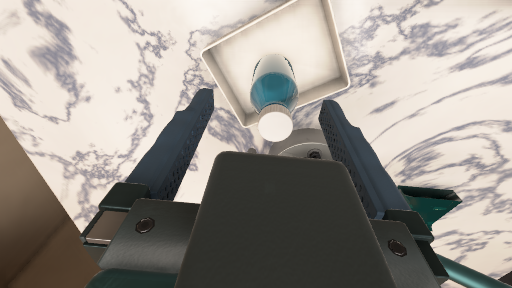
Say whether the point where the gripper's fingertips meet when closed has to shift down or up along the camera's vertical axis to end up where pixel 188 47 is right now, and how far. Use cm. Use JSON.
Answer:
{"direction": "up", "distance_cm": 11.4}

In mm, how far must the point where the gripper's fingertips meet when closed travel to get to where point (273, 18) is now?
191

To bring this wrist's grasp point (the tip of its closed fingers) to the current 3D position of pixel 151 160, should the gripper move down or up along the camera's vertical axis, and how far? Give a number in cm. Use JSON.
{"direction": "down", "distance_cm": 3.7}

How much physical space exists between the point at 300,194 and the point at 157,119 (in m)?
0.41

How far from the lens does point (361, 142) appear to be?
0.381 ft

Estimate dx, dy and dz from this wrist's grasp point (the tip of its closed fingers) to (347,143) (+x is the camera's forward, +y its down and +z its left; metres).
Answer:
(-0.050, 0.030, -0.040)

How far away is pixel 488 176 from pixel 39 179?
7.302ft

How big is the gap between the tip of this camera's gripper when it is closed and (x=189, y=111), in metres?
0.06

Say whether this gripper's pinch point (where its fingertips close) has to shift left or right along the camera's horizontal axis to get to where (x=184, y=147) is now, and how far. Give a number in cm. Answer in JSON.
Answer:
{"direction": "left", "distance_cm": 4.3}

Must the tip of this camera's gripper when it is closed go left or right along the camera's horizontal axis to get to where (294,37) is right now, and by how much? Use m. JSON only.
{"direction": "right", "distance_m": 0.046}

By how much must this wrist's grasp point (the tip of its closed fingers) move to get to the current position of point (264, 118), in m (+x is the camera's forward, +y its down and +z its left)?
(0.037, 0.007, 0.001)

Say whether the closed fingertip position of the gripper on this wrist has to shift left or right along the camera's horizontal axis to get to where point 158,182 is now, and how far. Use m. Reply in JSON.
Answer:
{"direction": "left", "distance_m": 0.046}

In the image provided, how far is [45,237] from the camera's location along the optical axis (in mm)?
1578

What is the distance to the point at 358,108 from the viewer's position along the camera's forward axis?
0.37 metres

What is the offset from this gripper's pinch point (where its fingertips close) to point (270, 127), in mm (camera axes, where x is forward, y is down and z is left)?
(42, 14, -5)

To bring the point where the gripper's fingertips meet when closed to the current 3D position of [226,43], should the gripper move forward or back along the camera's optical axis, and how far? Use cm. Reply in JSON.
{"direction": "forward", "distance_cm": 15.0}

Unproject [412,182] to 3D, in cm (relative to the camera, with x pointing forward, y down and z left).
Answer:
(45.9, 8.1, -33.0)

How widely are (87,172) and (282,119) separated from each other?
50.7 centimetres

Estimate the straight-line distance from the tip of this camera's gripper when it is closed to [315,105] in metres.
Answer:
0.23

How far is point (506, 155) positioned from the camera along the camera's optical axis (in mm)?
407
